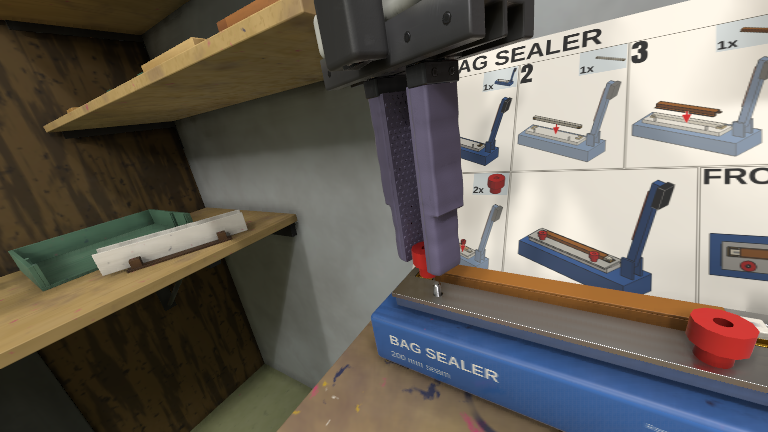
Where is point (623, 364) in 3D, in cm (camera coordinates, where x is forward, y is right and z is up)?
(16.5, 13.9, -8.6)

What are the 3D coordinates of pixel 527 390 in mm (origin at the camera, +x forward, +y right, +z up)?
(183, 92, -112)

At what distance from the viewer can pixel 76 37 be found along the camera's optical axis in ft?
2.794

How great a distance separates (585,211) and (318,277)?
817 millimetres

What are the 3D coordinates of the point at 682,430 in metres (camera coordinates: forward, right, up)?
(0.141, 0.148, -0.106)

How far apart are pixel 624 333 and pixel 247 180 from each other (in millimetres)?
1014

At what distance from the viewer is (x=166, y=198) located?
3.500ft

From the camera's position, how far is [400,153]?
193 mm

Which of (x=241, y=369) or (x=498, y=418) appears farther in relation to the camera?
(x=241, y=369)

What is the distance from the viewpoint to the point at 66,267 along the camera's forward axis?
717 millimetres

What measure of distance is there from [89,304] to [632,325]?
31.16 inches

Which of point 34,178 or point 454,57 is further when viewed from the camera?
point 34,178

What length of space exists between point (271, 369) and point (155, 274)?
1.040 m

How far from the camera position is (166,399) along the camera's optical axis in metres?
1.103

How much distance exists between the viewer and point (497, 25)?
0.392ft

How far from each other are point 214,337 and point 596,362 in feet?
4.761

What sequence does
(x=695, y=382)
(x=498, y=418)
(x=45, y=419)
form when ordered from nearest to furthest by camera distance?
(x=695, y=382) < (x=498, y=418) < (x=45, y=419)

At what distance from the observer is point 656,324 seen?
0.170 m

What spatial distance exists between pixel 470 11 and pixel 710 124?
0.949 ft

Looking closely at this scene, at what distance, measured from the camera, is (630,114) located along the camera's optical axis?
0.278 meters

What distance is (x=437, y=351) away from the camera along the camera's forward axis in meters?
0.214

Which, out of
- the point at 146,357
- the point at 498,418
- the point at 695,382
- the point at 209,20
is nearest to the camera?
the point at 695,382

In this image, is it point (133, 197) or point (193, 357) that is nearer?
point (133, 197)
